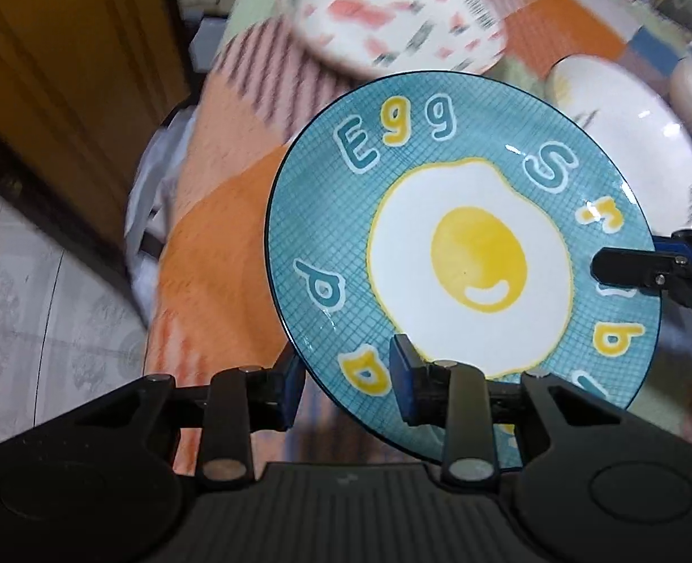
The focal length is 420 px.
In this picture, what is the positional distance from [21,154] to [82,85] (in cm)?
12.6

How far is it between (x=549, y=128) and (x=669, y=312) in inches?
7.59

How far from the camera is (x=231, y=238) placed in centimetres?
23.9

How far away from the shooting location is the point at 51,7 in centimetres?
25.9

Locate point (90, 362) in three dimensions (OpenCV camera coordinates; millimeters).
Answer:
(-591, 199, 842)

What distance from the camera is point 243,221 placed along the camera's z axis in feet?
0.798

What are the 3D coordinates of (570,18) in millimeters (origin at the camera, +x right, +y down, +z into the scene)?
(279, -316, 390)

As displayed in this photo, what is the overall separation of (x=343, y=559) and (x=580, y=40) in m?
0.530

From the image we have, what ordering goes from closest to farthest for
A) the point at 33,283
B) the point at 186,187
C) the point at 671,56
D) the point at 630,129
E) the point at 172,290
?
the point at 172,290 → the point at 186,187 → the point at 630,129 → the point at 671,56 → the point at 33,283

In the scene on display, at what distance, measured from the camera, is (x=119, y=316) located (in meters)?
0.890

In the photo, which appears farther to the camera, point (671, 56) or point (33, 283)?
point (33, 283)

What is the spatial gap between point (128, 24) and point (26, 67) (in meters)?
0.177

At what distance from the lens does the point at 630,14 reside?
1.453ft

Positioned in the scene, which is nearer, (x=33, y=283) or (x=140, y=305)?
(x=140, y=305)

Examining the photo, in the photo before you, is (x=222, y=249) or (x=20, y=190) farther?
(x=20, y=190)

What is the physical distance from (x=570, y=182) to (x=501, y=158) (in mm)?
45

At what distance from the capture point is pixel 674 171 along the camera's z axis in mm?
311

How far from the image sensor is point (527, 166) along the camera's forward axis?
8.47 inches

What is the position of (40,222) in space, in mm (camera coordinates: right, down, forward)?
(-283, -48, 313)

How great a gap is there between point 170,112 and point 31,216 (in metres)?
0.326

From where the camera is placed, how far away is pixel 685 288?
0.162 metres

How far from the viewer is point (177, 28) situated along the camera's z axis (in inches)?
18.78

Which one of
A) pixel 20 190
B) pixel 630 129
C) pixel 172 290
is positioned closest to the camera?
pixel 172 290
